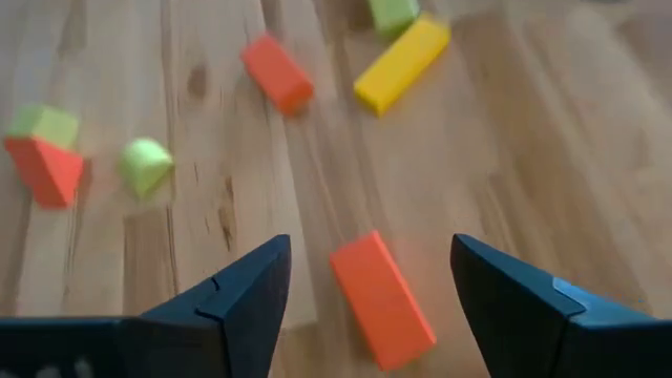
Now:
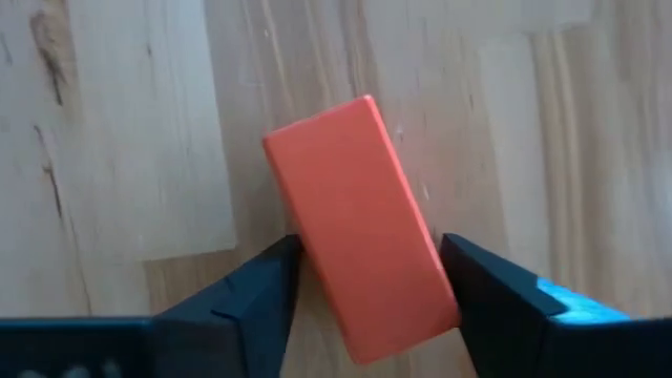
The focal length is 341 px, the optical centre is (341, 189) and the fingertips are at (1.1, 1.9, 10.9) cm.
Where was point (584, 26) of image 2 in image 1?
[500, 176]
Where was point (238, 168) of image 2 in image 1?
[316, 275]
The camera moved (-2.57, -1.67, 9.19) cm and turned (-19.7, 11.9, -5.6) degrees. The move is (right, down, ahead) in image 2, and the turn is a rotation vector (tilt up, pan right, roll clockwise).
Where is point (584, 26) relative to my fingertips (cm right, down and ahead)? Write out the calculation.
Same point in image 1: (500, 176)
Lens distortion: small
Corrected for the turn = (500, 176) rotated by (19.7, -11.9, 5.6) degrees = (433, 70)
Parallax in x = 433 - 584 = -151 px
Pixels from centre = 433 - 341 = 92 px
Depth = (focal length * move right - pixels from centre * move ahead) / parallax = (341 * (-2.57) - 92 * 9.19) / (-151) = (-876.37 - 845.48) / (-151) = -1721.85 / (-151) = 11.4 cm
Right of the camera = (x - centre x) * depth / focal length = (584 - 341) * 11.4 / 341 = 8.1 cm
Down from the camera = (y - centre y) * depth / focal length = (26 - 189) * 11.4 / 341 = -5.4 cm
From the fingertips = (right, down, depth) - fingertips = (8.1, -5.4, 11.4) - (1.1, 1.9, 10.9) = (7.0, -7.3, 0.5) cm
Between the fingers? no
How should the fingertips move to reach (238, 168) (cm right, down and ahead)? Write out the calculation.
Same point in image 1: (316, 275)
Lens distortion: small
Corrected for the turn = (316, 275) rotated by (19.7, -11.9, 5.6) degrees = (241, 150)
Parallax in y = 150 - 168 = -18 px
Pixels from centre = 150 - 189 = -39 px
Depth = (focal length * move down - pixels from centre * move ahead) / parallax = (341 * (-1.67) - (-39) * 9.19) / (-18) = (-569.47 - (-358.41)) / (-18) = -211.06 / (-18) = 11.7 cm
Right of the camera = (x - centre x) * depth / focal length = (238 - 341) * 11.7 / 341 = -3.5 cm
Down from the camera = (y - centre y) * depth / focal length = (168 - 189) * 11.7 / 341 = -0.7 cm
From the fingertips = (right, down, depth) - fingertips = (-3.5, -0.7, 11.7) - (1.1, 1.9, 10.9) = (-4.6, -2.6, 0.8) cm
Between the fingers? no
